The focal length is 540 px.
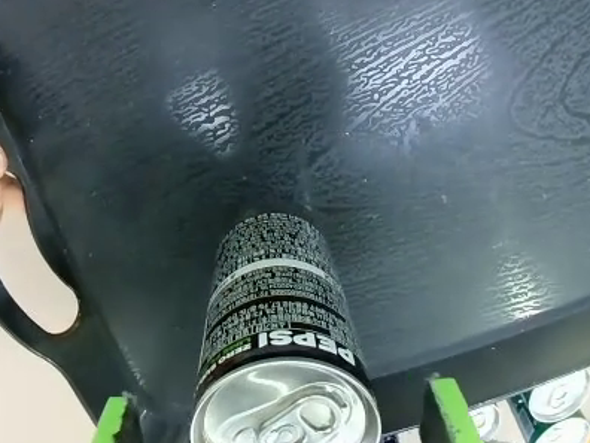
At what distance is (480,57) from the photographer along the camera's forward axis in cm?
30.2

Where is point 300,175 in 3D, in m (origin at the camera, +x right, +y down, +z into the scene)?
(0.003, -0.028, 0.323)

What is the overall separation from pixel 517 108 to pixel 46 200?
0.990 feet

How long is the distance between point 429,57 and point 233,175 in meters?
0.14

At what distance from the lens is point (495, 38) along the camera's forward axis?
297 millimetres

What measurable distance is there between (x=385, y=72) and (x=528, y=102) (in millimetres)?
95

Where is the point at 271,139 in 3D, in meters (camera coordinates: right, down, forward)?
(-0.013, -0.048, 0.313)

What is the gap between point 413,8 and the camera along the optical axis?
0.949 ft

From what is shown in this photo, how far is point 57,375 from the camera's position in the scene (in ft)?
1.63

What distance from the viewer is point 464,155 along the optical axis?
324 mm

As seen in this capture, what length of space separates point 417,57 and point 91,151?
20.1cm

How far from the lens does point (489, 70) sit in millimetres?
305

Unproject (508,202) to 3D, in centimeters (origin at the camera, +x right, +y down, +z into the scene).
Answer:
(14.1, -1.5, 33.7)

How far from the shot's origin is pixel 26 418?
1.696ft

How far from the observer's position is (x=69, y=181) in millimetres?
313

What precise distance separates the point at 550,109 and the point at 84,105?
0.943 ft

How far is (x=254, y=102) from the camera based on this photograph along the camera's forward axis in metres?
0.30

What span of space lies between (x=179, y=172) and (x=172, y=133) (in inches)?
0.95
